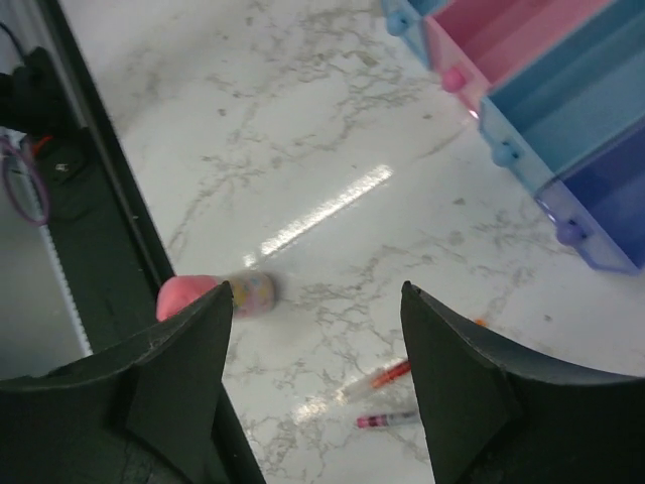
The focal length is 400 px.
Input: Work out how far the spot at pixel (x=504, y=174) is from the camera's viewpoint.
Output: 33.5 cm or so.
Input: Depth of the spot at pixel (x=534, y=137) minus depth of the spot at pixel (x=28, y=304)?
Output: Something like -20.5 cm.
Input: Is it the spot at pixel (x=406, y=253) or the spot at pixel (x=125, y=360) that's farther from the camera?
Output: I think the spot at pixel (x=406, y=253).
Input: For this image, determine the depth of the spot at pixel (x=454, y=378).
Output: It's about 9.3 cm away.
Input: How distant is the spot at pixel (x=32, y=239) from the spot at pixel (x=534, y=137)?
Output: The distance is about 61.4 cm.
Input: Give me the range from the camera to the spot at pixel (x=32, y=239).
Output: About 53.3 cm.
